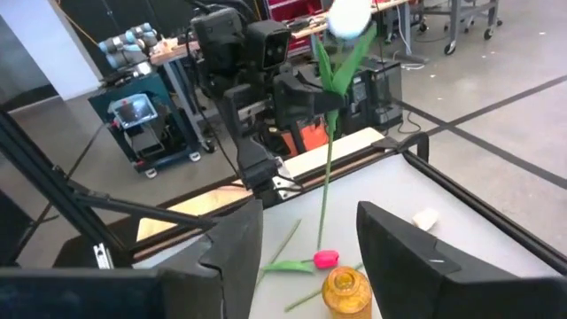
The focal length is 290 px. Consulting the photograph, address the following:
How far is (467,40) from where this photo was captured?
348.6 centimetres

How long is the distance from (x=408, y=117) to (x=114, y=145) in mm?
3357

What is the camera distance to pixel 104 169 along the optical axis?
3.050 metres

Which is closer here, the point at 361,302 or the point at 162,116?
the point at 361,302

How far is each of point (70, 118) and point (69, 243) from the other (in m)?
3.273

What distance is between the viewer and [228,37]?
0.364 m

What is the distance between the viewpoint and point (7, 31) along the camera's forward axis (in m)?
4.164

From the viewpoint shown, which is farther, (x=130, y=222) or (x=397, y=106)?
(x=397, y=106)

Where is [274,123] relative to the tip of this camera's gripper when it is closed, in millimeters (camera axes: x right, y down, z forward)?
(-24, -66, 251)

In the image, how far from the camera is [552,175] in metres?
1.592

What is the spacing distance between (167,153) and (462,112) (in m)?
2.637

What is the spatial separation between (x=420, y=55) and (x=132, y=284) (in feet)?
13.324

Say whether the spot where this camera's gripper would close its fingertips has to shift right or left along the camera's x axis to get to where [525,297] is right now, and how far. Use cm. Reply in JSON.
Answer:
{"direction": "right", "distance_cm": 2.4}

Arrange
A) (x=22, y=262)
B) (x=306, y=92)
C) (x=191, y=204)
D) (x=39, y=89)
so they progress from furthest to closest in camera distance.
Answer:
(x=39, y=89), (x=22, y=262), (x=191, y=204), (x=306, y=92)

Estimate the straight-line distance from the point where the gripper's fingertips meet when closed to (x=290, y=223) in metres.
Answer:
0.545

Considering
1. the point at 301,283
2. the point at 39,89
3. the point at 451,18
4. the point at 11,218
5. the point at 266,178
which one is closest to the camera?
the point at 301,283

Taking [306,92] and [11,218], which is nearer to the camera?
[306,92]

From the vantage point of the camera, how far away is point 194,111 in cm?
280.3

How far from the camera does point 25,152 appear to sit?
477 mm

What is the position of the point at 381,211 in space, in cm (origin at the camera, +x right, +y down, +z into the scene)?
(3.1, 1.6, 9.4)

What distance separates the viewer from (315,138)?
2023 millimetres

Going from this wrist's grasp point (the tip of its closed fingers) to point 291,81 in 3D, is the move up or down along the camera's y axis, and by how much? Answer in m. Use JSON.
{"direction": "up", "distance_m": 0.109}

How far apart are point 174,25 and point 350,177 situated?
403.9 cm

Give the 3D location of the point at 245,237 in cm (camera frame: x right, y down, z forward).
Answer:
(-1.0, 2.0, 7.5)

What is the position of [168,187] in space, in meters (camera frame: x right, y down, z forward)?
(-1.002, 0.225, 2.462)

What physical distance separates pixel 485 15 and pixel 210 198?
4511 mm

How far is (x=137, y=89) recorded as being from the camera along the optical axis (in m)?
2.325
